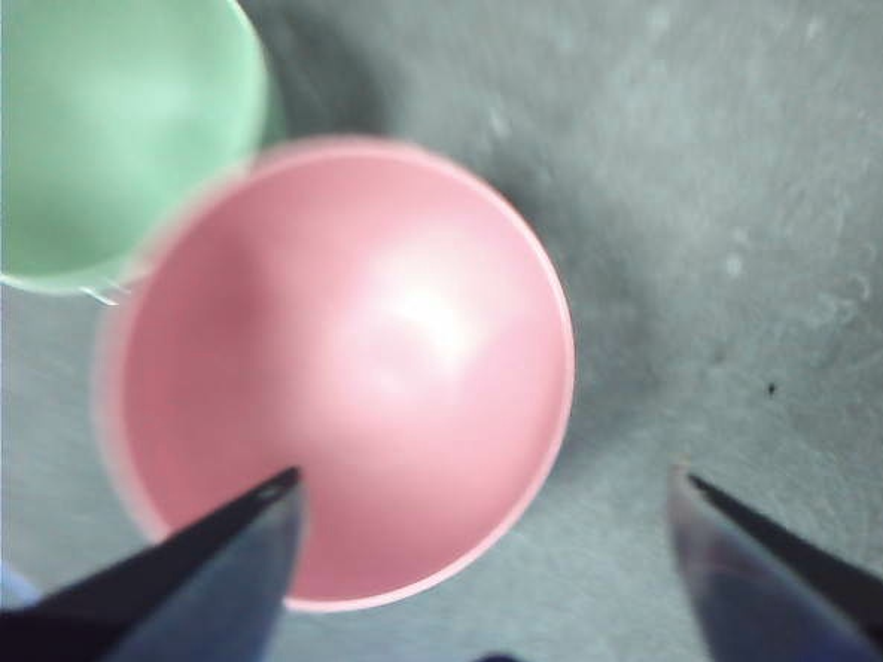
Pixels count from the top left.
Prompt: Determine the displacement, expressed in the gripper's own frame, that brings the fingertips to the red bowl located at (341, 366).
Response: Go 61 mm left, 35 mm down and 147 mm forward.

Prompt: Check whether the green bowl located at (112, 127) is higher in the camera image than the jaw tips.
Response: Yes.

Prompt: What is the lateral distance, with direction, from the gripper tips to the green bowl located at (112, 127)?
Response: Estimate: 179 mm left.

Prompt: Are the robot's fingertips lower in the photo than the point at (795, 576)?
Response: No.

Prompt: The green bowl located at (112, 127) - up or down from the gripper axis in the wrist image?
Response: Move the hand up.

